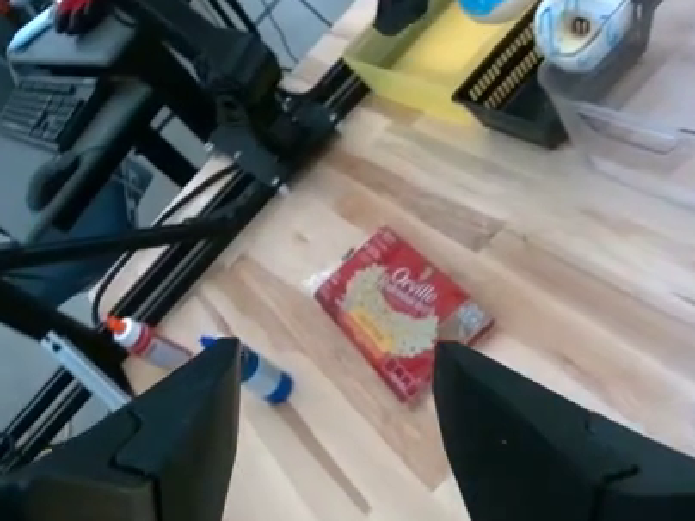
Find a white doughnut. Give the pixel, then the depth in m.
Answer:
(577, 19), 0.536 m

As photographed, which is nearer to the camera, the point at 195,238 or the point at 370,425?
the point at 370,425

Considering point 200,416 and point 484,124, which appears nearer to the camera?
point 200,416

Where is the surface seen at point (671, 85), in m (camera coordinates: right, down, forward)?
(0.282, -0.154, 0.524)

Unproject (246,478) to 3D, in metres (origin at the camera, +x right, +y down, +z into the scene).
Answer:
(-0.096, 0.207, 0.520)

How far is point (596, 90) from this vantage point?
538 millimetres

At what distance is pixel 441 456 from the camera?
44.7cm

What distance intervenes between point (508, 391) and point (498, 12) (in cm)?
47.6

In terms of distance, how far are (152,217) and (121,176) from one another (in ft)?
0.52

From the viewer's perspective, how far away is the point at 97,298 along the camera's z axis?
31.09 inches

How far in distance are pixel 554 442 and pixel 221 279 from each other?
644mm

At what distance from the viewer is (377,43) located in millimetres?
704

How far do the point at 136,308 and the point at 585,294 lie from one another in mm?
534

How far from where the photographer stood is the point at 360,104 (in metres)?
0.73

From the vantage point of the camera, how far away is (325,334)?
564mm

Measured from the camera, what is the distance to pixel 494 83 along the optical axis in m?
0.58

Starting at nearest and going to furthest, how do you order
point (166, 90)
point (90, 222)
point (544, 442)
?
1. point (544, 442)
2. point (166, 90)
3. point (90, 222)

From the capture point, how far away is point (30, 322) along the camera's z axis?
0.60m
